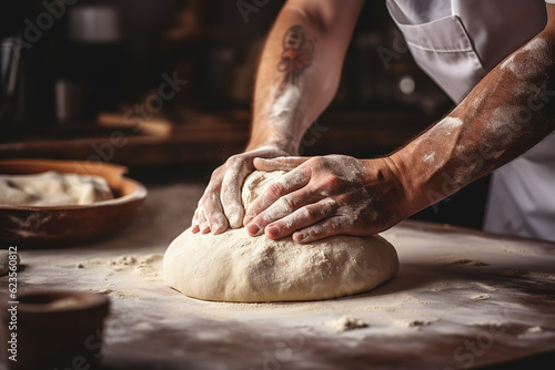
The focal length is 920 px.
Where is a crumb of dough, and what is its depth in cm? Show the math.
Location: (345, 324)
Opposite edges: (324, 324), (366, 324)
Apparent span = 366 - 324 = 42 px
True span: about 4.7 cm
Depth = focal length * true span / apparent span = 920 * 4.7 / 42 = 103.0 cm
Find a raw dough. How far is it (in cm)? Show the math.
Location: (274, 263)
Opposite edges: (163, 260), (396, 265)
Apparent span = sqrt((396 - 163)^2 + (265 - 260)^2) = 233 px
True span: about 28.8 cm
Depth = focal length * true span / apparent span = 920 * 28.8 / 233 = 113.7 cm
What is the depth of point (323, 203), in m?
1.154
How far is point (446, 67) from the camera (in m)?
1.497
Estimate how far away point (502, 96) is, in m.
1.167
